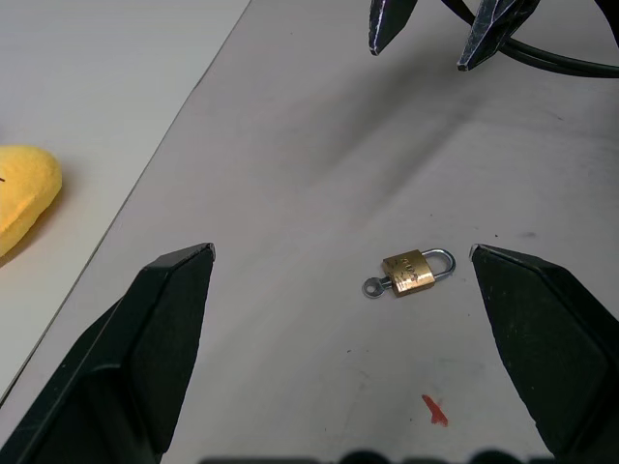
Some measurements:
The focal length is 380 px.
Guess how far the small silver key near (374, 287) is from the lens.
approx. 22.0 centimeters

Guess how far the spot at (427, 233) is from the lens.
approx. 24.0 centimeters

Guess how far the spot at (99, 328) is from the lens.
approx. 6.6 centimeters

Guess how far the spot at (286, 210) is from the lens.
approx. 25.7 centimeters

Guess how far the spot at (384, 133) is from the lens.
approx. 29.4 centimeters

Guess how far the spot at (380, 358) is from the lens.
approx. 19.7 centimeters

